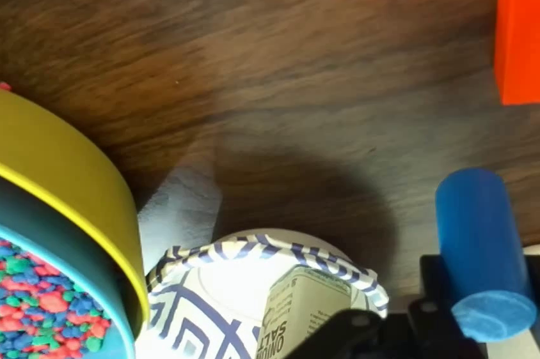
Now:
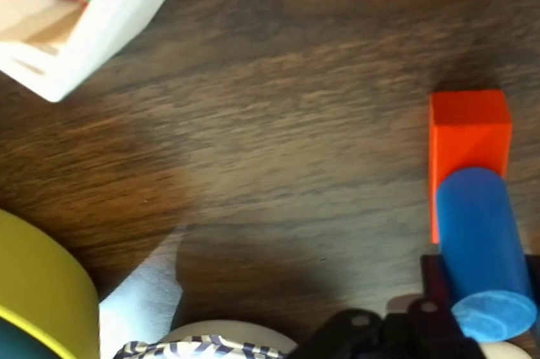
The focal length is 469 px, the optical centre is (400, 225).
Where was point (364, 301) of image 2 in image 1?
[416, 200]
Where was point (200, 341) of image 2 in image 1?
[246, 240]
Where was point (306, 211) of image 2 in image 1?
[354, 87]
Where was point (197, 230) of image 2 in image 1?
[234, 118]
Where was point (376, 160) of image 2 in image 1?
[434, 13]
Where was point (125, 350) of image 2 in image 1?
[167, 256]
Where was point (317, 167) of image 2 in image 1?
[366, 27]
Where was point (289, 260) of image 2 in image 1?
[335, 152]
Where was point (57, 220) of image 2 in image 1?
[85, 112]
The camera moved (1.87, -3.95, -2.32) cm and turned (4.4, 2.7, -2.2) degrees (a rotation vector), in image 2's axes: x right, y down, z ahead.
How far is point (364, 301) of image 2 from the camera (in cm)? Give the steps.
Match in image 1: (416, 200)
Lens distortion: small
Corrected for the turn = (416, 200) rotated by (-4.4, -2.7, 2.2) degrees = (394, 236)
Parallax in y = 236 − 301 = -65 px
Pixels from centre = 236 − 225 = 11 px
Depth = (focal length × move down − pixels from centre × move ahead) ÷ parallax = (469 × (-3.95) − 11 × (-2.32)) ÷ (-65) = (-1852.55 − (-25.52)) ÷ (-65) = -1827.03 ÷ (-65) = 28.1 cm
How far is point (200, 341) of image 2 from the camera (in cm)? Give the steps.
Match in image 1: (246, 240)
Lens distortion: small
Corrected for the turn = (246, 240) rotated by (-4.4, -2.7, 2.2) degrees = (219, 270)
Parallax in y = 270 − 341 = -71 px
Pixels from centre = 270 − 225 = 45 px
Depth = (focal length × move down − pixels from centre × move ahead) ÷ parallax = (469 × (-3.95) − 45 × (-2.32)) ÷ (-71) = (-1852.55 − (-104.4)) ÷ (-71) = -1748.15 ÷ (-71) = 24.6 cm
